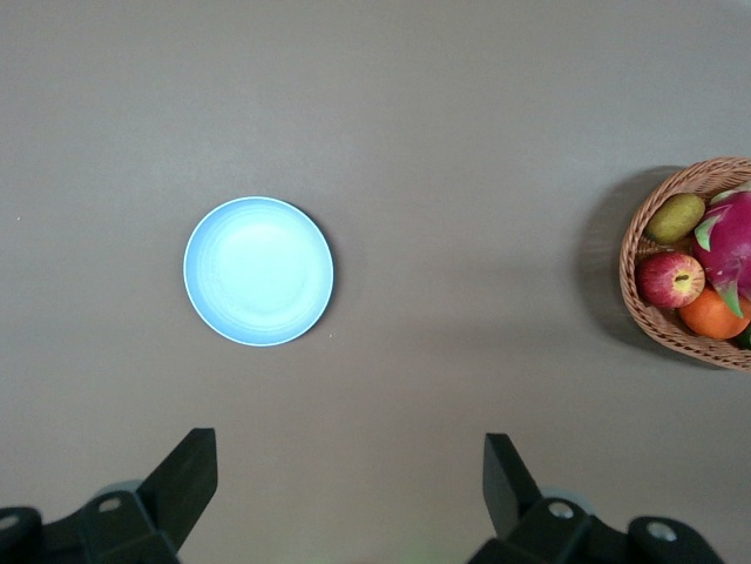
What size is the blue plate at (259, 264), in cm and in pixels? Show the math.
Real span ≈ 19.9 cm
Edge pixels: (258, 196), (258, 346)
Span in pixels = 346 - 196 = 150 px
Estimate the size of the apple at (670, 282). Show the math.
Real span ≈ 6.7 cm
Edge pixels: (670, 252), (670, 307)
Span in pixels = 307 - 252 = 55 px
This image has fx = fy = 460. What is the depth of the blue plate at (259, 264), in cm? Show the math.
Depth = focal length × real span / span in pixels = 460 × 19.9 / 150 = 61.0 cm
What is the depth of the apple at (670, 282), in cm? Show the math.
Depth = focal length × real span / span in pixels = 460 × 6.7 / 55 = 56.0 cm
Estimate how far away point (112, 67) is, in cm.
58.4
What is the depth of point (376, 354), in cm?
63.9
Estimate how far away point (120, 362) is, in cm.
64.5
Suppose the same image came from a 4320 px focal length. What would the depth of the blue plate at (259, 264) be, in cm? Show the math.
Depth = focal length × real span / span in pixels = 4320 × 19.9 / 150 = 573.1 cm
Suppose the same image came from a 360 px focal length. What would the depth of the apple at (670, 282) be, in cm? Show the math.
Depth = focal length × real span / span in pixels = 360 × 6.7 / 55 = 43.9 cm
